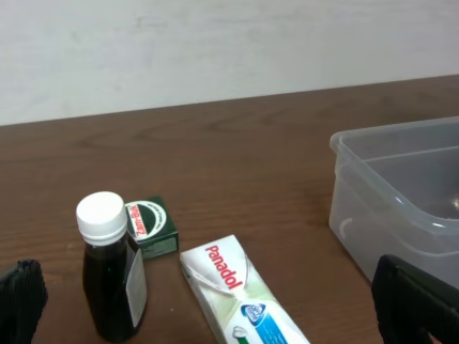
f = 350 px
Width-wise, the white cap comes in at 0.03 meters.
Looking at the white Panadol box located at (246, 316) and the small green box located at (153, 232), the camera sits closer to the white Panadol box.
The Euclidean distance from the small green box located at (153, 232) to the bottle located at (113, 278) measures 0.10 meters.
